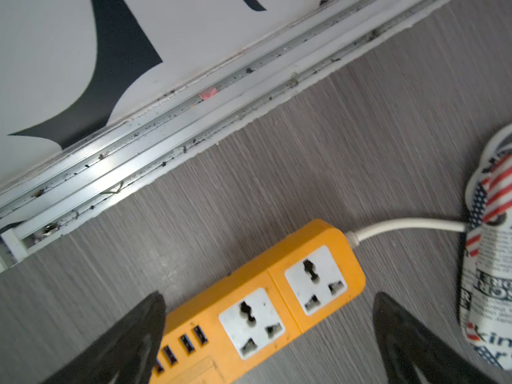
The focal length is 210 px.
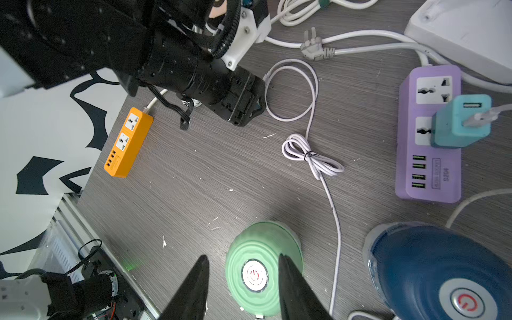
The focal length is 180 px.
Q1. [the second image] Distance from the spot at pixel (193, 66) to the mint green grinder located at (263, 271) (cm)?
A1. 20.7cm

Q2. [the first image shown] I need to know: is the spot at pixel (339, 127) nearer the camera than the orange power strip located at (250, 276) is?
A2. nope

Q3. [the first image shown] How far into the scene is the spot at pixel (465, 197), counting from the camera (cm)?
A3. 17.5cm

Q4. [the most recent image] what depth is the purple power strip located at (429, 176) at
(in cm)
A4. 20.8cm

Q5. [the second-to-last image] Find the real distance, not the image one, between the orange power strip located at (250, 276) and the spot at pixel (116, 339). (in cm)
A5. 7.6cm

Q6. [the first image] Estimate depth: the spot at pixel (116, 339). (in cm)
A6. 7.1cm

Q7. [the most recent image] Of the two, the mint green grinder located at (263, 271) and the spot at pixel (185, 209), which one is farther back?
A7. the spot at pixel (185, 209)

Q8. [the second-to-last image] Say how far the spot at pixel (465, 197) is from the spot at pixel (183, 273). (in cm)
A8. 23.5cm

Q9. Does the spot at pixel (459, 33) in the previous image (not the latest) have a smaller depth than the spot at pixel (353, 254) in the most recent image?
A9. yep

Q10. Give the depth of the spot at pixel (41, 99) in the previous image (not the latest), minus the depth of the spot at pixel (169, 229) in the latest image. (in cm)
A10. -22.6cm

